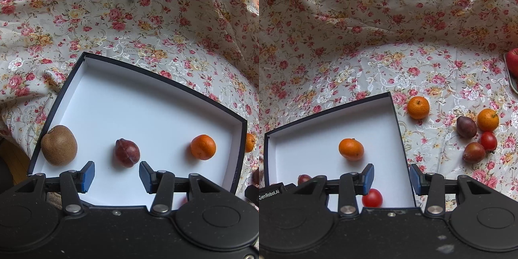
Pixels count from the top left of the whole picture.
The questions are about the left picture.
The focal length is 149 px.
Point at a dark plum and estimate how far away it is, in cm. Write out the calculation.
Location: (126, 153)
Edges: (113, 150), (140, 157)
Apparent size = sqrt((140 - 113)^2 + (157 - 150)^2) = 28 px
Actual size: about 3.8 cm
Depth = focal length * actual size / apparent size = 149 * 3.8 / 28 = 20.2 cm
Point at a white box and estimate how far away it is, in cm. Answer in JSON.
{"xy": [136, 103], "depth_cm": 24.5}
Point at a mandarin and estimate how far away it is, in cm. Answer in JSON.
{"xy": [203, 147], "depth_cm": 19.7}
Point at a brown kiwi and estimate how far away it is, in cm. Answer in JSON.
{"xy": [59, 148], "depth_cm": 18.2}
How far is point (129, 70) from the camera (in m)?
0.227
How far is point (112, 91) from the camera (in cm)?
24.9
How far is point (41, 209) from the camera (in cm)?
5.4
